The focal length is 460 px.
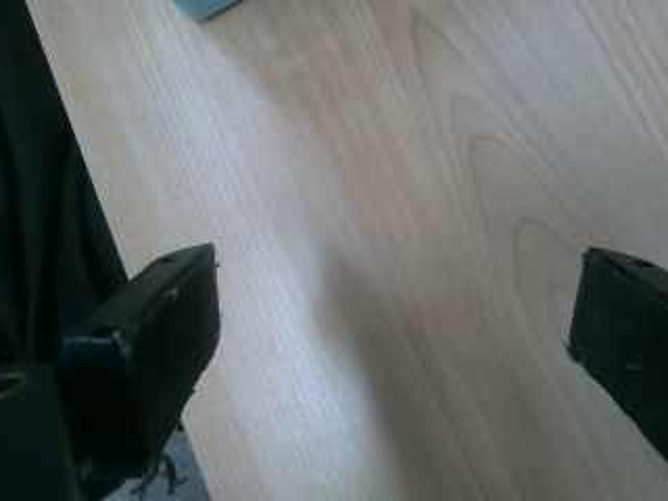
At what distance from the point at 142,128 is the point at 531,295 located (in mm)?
143

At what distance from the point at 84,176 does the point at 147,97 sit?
7.3 cm

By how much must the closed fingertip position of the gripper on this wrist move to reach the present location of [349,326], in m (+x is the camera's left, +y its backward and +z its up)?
(0.008, -0.032, -0.018)

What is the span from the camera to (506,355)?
0.134 metres

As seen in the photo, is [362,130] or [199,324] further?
[362,130]

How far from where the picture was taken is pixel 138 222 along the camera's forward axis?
6.33 inches

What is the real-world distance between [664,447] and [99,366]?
0.087m

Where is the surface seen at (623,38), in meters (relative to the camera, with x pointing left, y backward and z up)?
(-0.089, -0.135, 0.065)

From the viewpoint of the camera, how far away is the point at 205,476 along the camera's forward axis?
14.7 cm

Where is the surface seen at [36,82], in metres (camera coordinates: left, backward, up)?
(0.135, -0.210, 0.077)

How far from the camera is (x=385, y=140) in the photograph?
14.6 centimetres

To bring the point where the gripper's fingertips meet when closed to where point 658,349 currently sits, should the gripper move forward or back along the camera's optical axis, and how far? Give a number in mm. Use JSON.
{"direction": "back", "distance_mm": 41}

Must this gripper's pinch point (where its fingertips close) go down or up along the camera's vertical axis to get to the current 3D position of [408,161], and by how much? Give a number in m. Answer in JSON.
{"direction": "up", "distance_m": 0.035}

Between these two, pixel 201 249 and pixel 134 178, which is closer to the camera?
pixel 201 249

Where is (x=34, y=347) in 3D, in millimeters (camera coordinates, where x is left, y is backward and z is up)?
(139, -215, -45)

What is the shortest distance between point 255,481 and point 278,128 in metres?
0.115

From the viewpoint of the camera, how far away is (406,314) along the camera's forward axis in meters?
0.141

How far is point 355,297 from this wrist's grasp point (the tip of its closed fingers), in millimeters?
34

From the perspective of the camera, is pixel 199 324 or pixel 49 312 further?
pixel 49 312

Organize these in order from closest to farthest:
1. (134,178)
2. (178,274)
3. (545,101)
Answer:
1. (178,274)
2. (545,101)
3. (134,178)

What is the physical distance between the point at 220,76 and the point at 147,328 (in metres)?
0.117

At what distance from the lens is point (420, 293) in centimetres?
14.0

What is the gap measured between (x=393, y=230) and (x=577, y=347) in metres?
0.066

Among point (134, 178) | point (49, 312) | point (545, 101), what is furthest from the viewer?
point (49, 312)

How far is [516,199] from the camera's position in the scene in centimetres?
13.7

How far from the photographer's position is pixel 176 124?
0.161 m

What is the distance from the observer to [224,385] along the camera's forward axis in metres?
0.150
